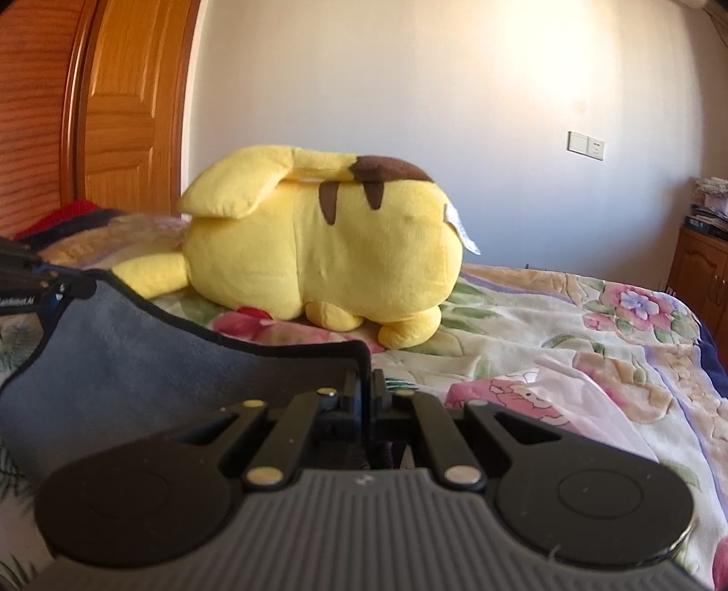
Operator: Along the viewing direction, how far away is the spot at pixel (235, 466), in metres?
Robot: 0.061 m
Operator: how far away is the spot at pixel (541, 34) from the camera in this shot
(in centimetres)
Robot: 86.7 cm
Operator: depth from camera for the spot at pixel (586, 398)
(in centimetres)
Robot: 15.7 cm
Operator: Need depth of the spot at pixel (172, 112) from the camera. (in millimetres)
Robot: 1248 mm
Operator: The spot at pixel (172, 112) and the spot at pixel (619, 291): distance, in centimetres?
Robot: 182.6 cm
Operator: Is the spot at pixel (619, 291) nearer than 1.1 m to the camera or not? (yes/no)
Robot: yes
